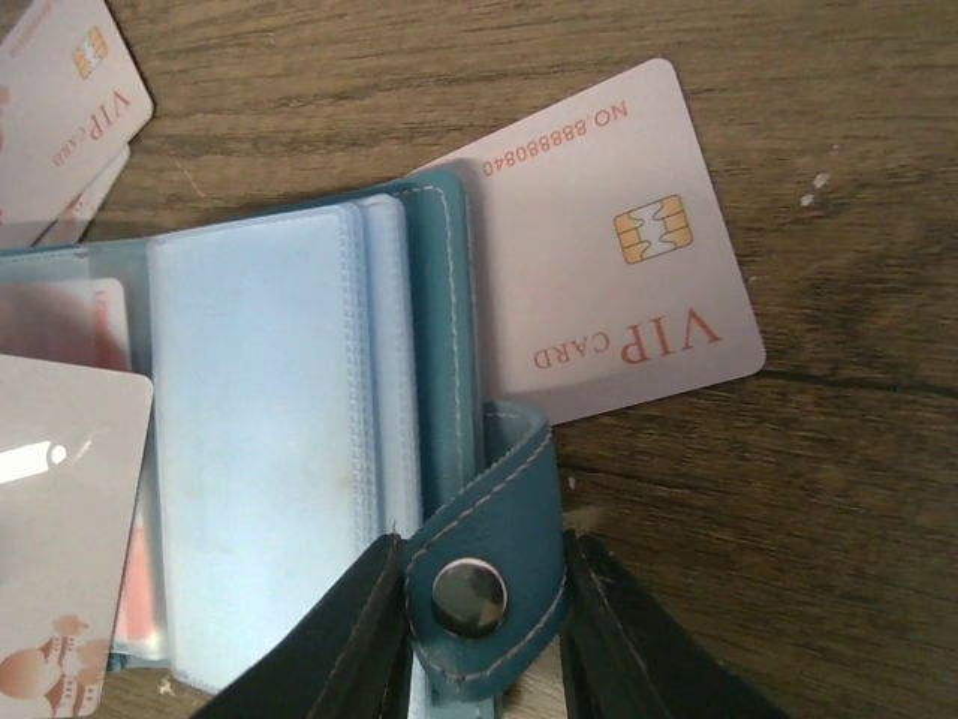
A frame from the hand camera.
lens-to-white VIP card at (599, 253) distance (cm) = 10.0
lateral move to align with the card holder at (440, 322) (cm; count right as positive) = -0.8
fingers to the card holder at (440, 322) forward along the tool axis (cm) = 2.2
wrist-cam fingertip alignment to the white VIP card at (599, 253) (cm; positive means right and down) = (+1.9, -4.5)
